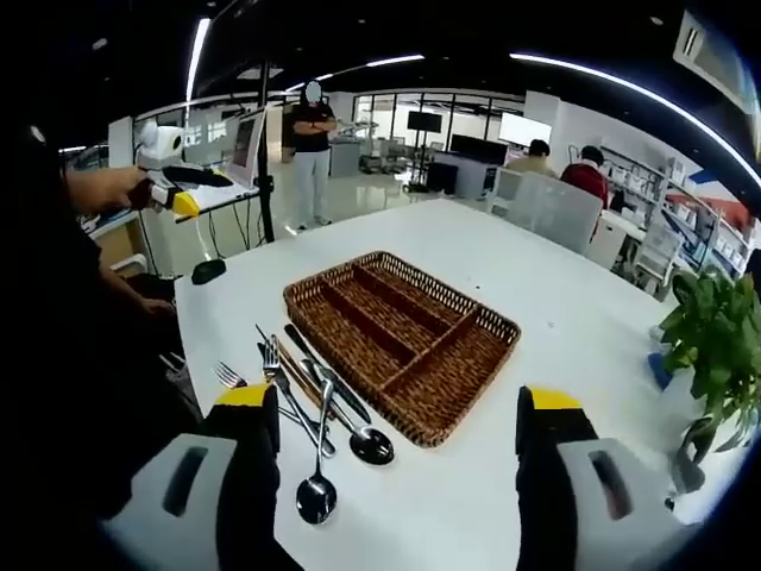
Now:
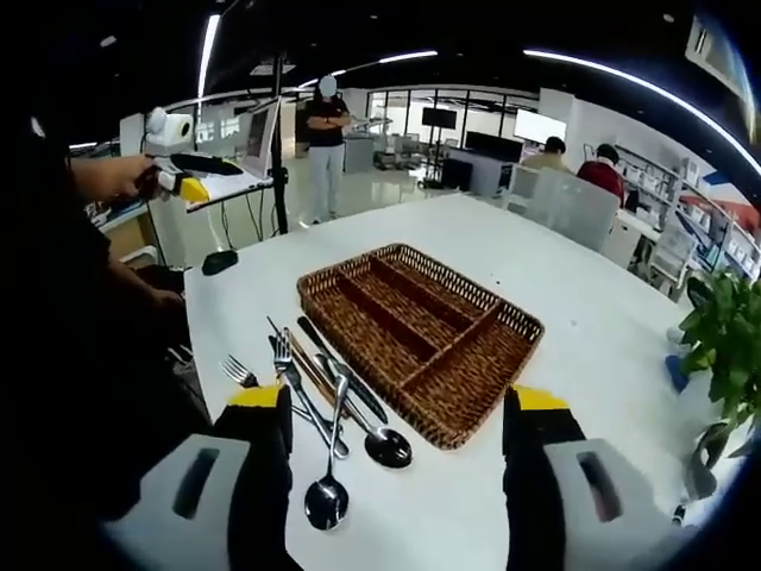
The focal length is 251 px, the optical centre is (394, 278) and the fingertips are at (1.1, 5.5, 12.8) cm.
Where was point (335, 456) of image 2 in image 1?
[323, 455]
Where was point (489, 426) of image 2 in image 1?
[466, 425]
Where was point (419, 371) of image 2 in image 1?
[398, 374]
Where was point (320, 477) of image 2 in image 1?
[309, 475]
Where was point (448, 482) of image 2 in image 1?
[429, 478]
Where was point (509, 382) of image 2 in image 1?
[485, 383]
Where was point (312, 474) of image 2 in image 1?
[301, 472]
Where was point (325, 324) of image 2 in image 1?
[310, 331]
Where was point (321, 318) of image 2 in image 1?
[306, 325]
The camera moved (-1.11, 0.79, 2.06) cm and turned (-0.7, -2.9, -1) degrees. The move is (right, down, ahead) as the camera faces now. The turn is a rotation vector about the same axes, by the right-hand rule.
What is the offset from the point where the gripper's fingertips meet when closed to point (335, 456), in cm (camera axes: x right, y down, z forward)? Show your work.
Same point in image 1: (323, 455)
Lens distortion: too large to triangulate
Depth by eye ≈ 22.7 cm
Right of the camera ≈ -6.8 cm
Down from the camera ≈ 20.3 cm
From the fingertips = (right, down, depth) - fingertips = (-6.8, 20.3, 22.7) - (1.1, 5.5, 12.8) = (-7.9, 14.8, 9.9) cm
Between the fingers? no
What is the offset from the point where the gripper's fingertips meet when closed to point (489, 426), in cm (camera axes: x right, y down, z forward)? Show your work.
Same point in image 1: (466, 425)
Lens distortion: too large to triangulate
Depth by eye ≈ 26.7 cm
Right of the camera ≈ 12.2 cm
Down from the camera ≈ 19.2 cm
From the fingertips = (right, down, depth) - fingertips = (12.2, 19.2, 26.7) - (1.1, 5.5, 12.8) = (11.1, 13.7, 13.9) cm
Between the fingers? no
